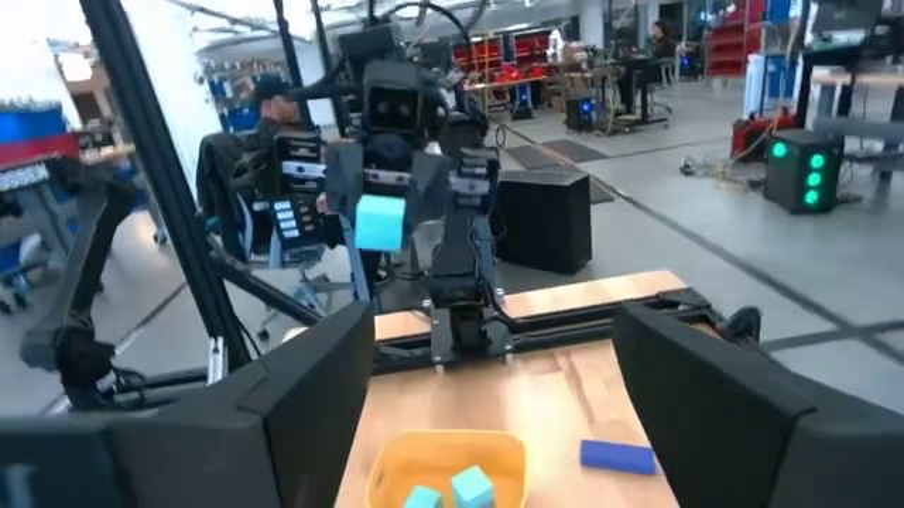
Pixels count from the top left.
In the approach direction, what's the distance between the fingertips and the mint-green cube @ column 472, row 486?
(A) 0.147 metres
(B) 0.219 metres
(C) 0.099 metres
B
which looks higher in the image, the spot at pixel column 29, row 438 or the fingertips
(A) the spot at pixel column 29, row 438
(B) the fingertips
B
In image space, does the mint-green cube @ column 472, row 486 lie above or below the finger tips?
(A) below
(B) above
A
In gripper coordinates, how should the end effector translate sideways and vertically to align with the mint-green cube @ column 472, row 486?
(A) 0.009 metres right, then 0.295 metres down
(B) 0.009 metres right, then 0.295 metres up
A
